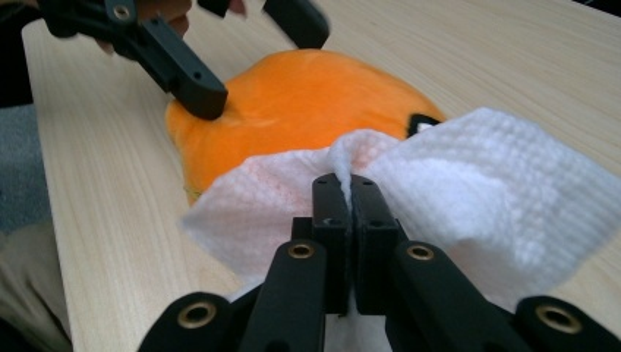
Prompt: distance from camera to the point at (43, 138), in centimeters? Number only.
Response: 24.5

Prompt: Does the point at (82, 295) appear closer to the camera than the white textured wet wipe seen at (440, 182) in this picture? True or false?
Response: false

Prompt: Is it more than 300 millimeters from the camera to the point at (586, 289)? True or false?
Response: false

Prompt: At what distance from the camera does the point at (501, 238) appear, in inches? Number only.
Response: 3.7

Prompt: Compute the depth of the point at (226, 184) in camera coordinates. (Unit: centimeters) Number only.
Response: 10.9

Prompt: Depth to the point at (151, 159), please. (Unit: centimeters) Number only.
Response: 23.1

